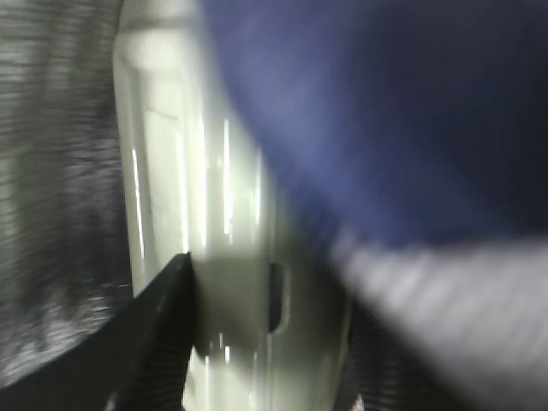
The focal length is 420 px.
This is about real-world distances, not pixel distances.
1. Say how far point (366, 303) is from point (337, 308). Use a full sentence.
The distance of point (366, 303) from point (337, 308) is about 0.7 cm.
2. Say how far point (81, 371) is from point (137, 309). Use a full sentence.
The distance of point (81, 371) from point (137, 309) is about 2.1 cm.
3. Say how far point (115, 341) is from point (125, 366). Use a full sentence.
The distance of point (115, 341) from point (125, 366) is about 1.0 cm.
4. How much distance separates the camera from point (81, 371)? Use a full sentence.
The camera sees point (81, 371) at a depth of 6.6 cm.
